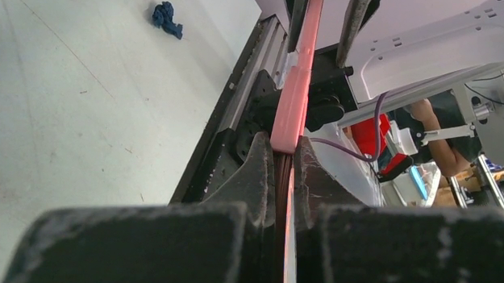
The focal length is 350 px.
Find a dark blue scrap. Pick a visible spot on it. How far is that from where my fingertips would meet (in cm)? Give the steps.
Where the fingertips would meet: at (289, 142), depth ≈ 14.9 cm
Dark blue scrap: at (164, 11), depth ≈ 38.1 cm
Forward = object depth − fingertip depth = 38.1 − 14.9 = 23.2 cm
Right of the fingertips ≈ -14.0 cm
Down from the fingertips ≈ -11.7 cm
Distance = √(forward² + right² + down²) = √(23.2² + (-14.0)² + (-11.7)²) = 29.5 cm
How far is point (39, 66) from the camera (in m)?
0.246
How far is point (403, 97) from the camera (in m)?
0.770
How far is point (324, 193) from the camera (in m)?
0.083
